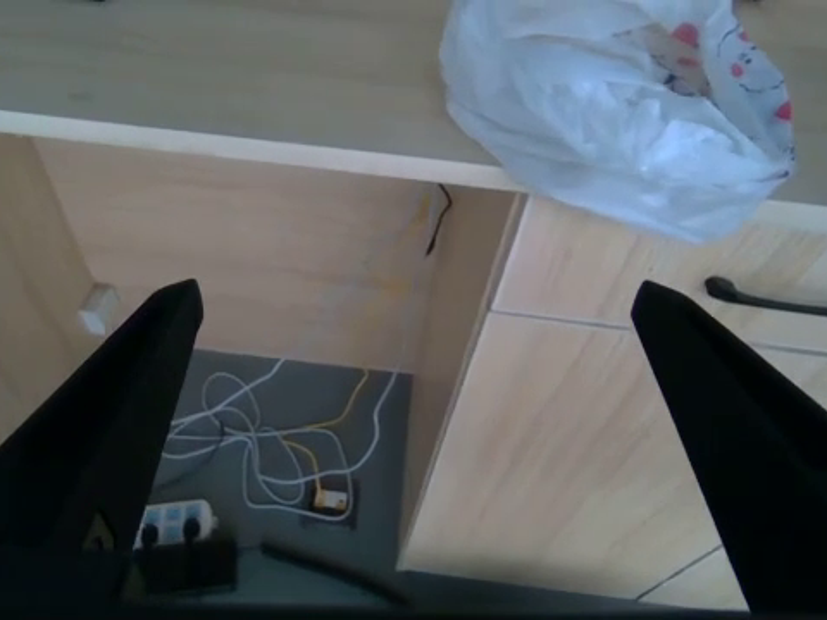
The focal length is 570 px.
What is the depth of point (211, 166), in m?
0.982
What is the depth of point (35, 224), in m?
1.004
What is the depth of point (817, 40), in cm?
55.2
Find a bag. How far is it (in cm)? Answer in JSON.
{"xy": [622, 104], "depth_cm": 32.0}
